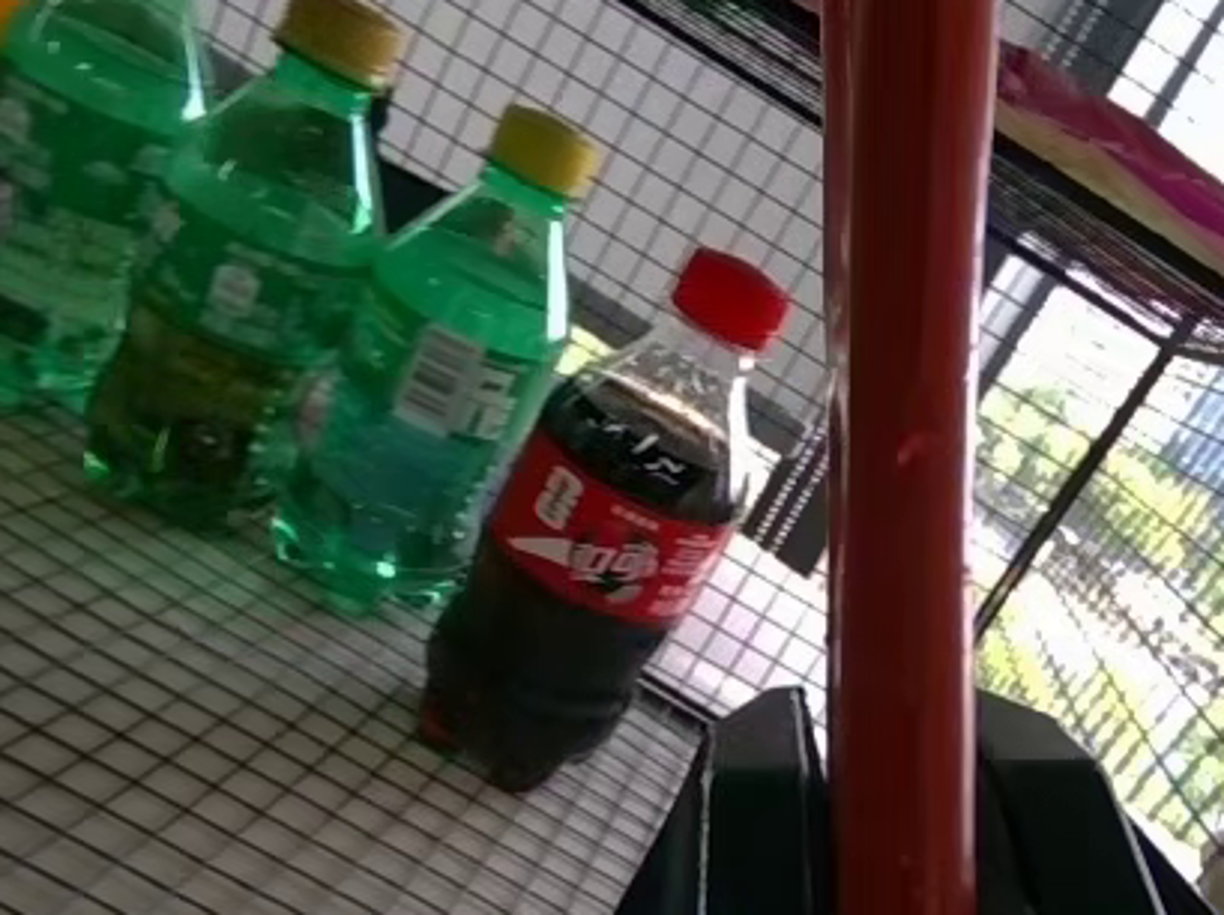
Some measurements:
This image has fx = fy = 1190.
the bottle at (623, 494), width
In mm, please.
58 millimetres.
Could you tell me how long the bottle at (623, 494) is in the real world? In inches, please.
6 inches.
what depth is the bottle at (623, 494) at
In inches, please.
12 inches.
